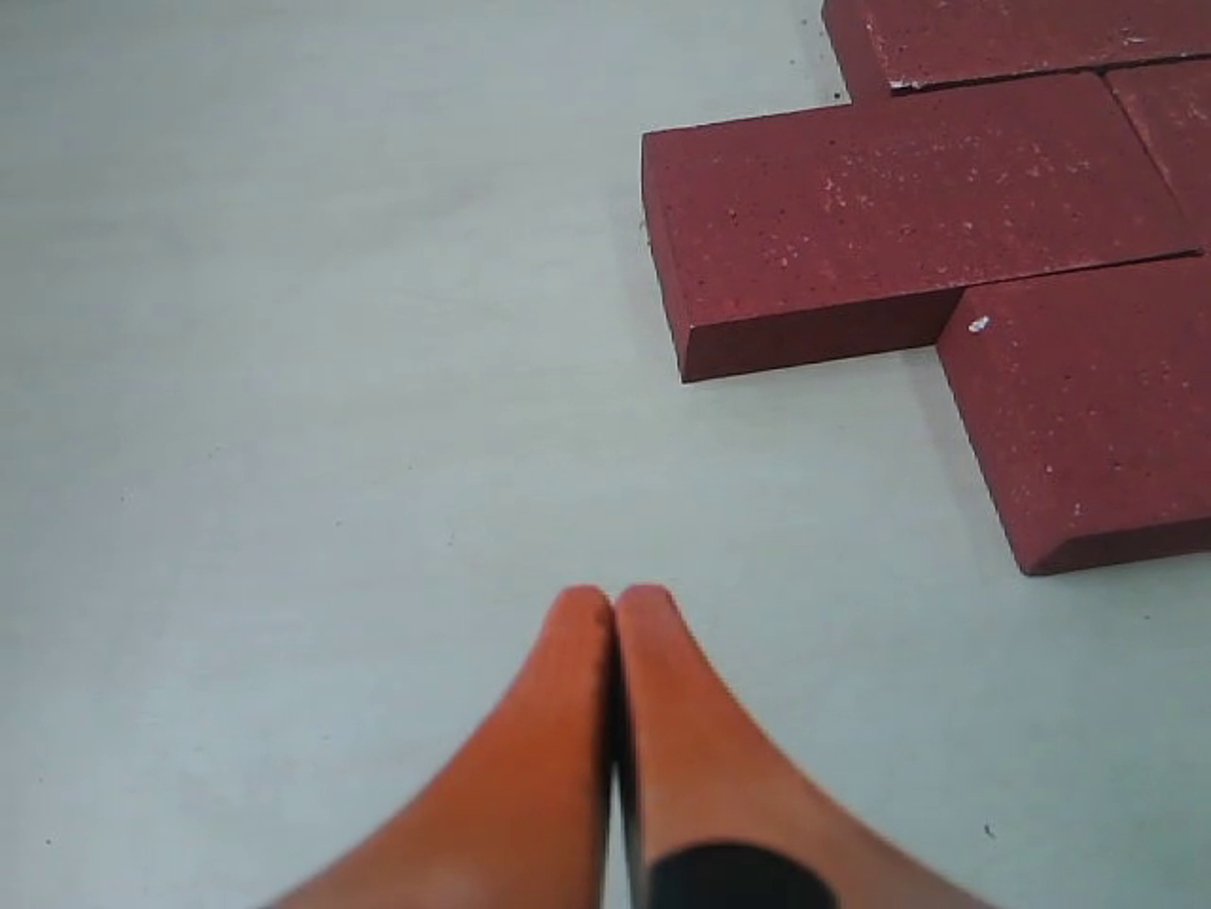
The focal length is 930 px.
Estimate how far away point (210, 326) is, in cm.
47.0
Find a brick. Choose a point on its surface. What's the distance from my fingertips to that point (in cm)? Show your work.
Where the fingertips would meet: at (615, 660), depth ~ 12.0 cm
Brick: at (822, 235), depth ~ 42.9 cm
Forward = object depth - fingertip depth = 42.9 - 12.0 = 30.9 cm
Right of the fingertips ~ 9.9 cm
Down from the fingertips ~ -11.3 cm
Straight-line distance = sqrt(forward**2 + right**2 + down**2) = sqrt(30.9**2 + 9.9**2 + (-11.3)**2) = 34.4 cm
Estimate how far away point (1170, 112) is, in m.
0.46
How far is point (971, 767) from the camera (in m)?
0.36
